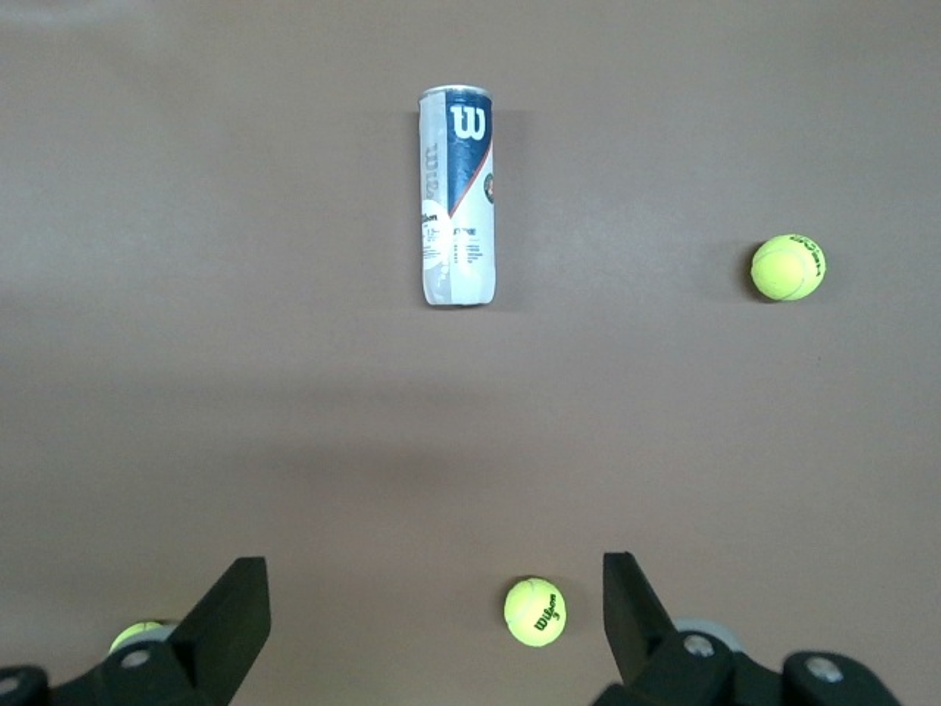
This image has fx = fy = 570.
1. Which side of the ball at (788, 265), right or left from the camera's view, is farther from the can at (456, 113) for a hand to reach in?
right
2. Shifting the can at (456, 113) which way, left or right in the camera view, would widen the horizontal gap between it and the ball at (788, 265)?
left
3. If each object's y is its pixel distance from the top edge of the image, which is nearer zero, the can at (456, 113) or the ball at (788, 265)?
the can
